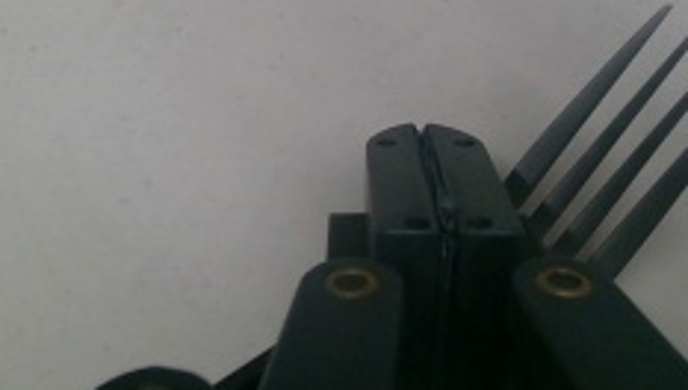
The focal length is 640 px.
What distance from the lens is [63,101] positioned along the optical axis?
125 mm

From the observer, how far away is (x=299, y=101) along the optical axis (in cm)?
12.1

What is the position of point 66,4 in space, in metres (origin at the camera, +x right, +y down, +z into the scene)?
(-0.057, -0.039, 0.130)

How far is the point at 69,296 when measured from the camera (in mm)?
118

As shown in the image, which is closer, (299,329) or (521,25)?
(299,329)

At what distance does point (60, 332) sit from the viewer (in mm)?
117

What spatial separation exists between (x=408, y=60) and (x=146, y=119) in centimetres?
5.1

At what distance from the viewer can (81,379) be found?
0.12 meters

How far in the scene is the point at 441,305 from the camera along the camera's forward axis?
0.253 feet

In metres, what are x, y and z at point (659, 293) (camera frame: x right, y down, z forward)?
(0.054, 0.017, 0.109)

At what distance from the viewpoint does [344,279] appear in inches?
2.84

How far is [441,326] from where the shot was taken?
0.254 feet

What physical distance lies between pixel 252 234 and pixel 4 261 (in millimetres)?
46

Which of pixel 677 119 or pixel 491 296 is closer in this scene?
pixel 491 296

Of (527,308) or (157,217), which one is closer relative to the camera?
(527,308)

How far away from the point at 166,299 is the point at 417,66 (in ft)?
0.20

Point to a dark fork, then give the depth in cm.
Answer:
[645,146], 11.3 cm

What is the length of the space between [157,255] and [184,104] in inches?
1.13
